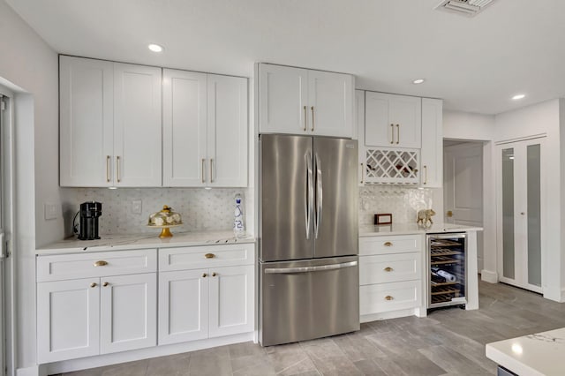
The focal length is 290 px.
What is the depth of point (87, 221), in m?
2.46
